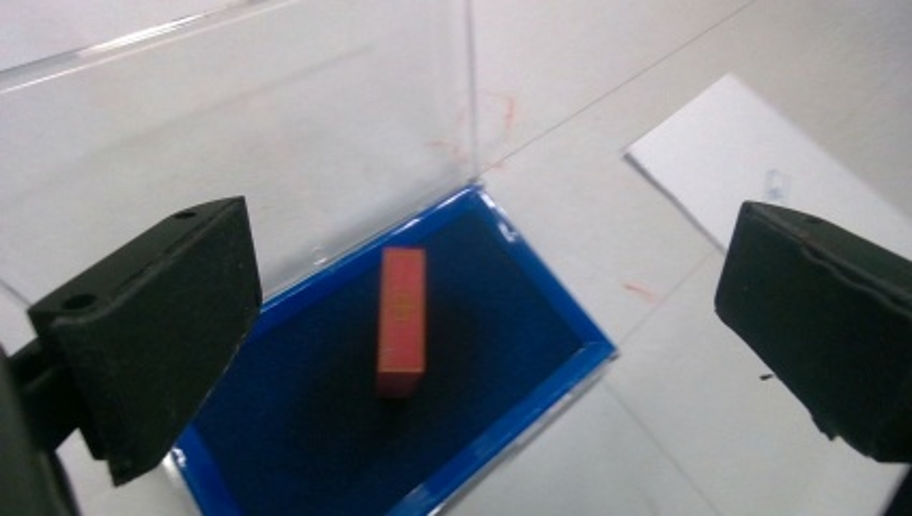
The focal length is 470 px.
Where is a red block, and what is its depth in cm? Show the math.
Location: (401, 353)
Endpoints: (379, 322), (424, 322)
Size in the image = 424 − 379 = 45 px
Actual size ≈ 1.1 cm
Distance from the camera = focal length × actual size ÷ size in the image = 470 × 1.1 ÷ 45 = 11.5 cm
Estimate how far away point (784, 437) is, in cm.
17.9
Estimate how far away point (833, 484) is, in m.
0.174
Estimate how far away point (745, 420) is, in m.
0.179
